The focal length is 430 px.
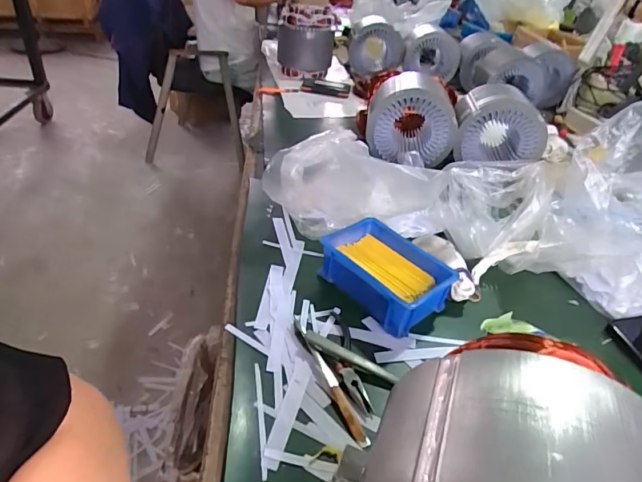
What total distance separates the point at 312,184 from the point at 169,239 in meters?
1.511

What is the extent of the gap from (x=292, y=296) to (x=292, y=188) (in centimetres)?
16.3

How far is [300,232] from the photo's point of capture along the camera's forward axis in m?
0.609

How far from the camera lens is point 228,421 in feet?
1.275

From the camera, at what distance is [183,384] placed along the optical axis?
1024mm

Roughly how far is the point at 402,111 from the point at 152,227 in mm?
1501

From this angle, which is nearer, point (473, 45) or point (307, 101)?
point (307, 101)

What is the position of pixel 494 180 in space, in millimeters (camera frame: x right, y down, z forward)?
(257, -90, 637)

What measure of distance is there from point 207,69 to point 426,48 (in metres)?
1.323

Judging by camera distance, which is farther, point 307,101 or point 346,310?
point 307,101

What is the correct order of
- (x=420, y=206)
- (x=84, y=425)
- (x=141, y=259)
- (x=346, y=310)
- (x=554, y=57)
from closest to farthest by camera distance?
(x=84, y=425)
(x=346, y=310)
(x=420, y=206)
(x=554, y=57)
(x=141, y=259)

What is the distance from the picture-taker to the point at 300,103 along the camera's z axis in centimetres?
113.6

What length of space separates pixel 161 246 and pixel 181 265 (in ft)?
0.434

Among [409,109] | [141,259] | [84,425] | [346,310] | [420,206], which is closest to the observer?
[84,425]

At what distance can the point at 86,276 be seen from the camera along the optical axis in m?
1.918

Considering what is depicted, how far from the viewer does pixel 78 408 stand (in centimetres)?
24.5

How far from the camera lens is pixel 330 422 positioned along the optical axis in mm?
390

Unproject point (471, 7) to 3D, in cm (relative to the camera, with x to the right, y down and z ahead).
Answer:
(68.6, -106.3, 196.1)

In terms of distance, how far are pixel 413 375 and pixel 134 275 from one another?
1.799 metres

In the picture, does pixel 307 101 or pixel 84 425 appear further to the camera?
pixel 307 101

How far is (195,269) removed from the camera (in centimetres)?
187.7

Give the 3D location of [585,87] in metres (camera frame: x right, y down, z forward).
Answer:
(0.751, -0.437, 1.222)

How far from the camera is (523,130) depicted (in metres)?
0.791
